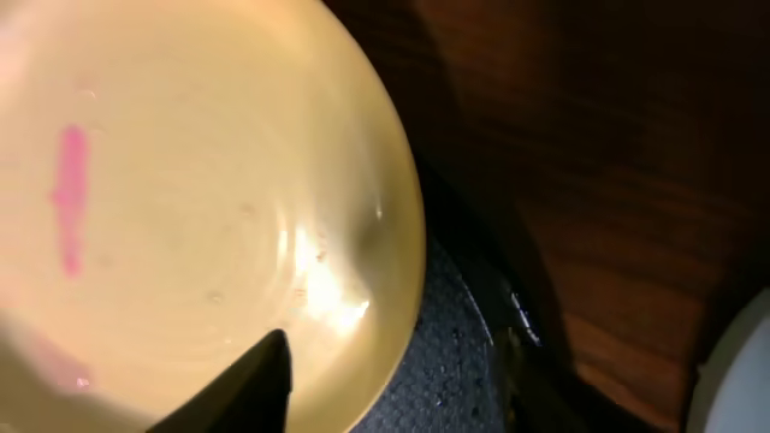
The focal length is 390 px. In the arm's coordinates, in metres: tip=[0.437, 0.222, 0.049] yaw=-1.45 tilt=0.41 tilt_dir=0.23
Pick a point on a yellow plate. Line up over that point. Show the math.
Yellow plate: pixel (212, 206)
Spot straight below the gripper: (387, 312)
Offset right in the picture ≈ -0.065 m
Offset up in the picture ≈ 0.037 m
Picture right, in the arm's axes = (cos(yaw), sin(yaw)) = (cos(-1.45), sin(-1.45)) = (0.121, -0.993)
Picture up, in the arm's axes = (-sin(yaw), cos(yaw)) = (0.993, 0.121)
Move = offset right × picture right + offset up × picture up = -0.065 × (0.121, -0.993) + 0.037 × (0.993, 0.121) = (0.029, 0.069) m
Target = tip + move = (0.437, 0.222) + (0.029, 0.069) = (0.466, 0.291) m
Length of the move = √(0.029² + 0.069²) = 0.075 m
Lined up before moving (within 0.02 m)? 0.075 ≥ 0.02, so no
